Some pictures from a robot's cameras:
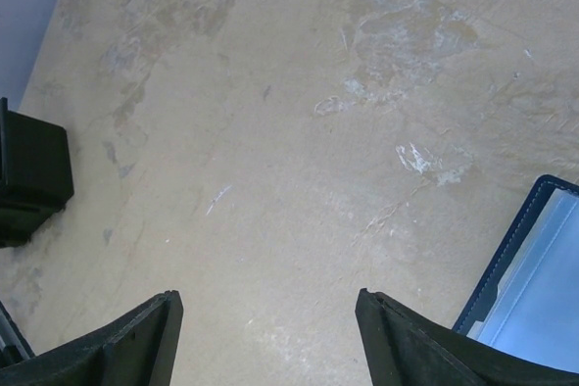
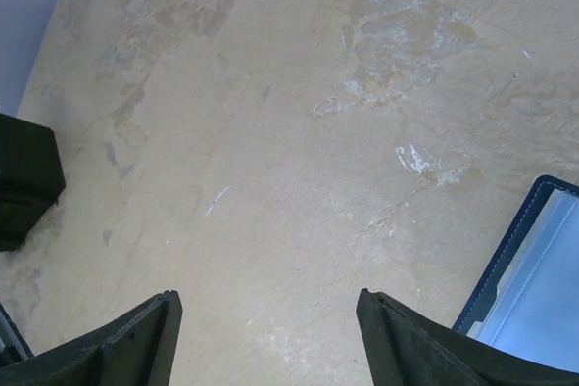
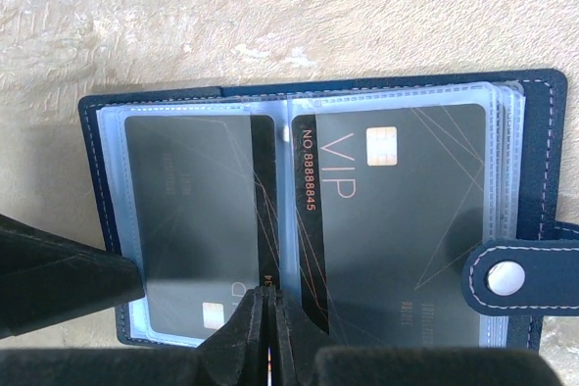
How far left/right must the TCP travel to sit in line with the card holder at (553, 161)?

7.9 cm right

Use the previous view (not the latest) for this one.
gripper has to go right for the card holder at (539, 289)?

Yes

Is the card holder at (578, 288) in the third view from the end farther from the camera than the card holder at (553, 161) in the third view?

Yes

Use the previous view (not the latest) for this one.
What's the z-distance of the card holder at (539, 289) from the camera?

20.6 cm

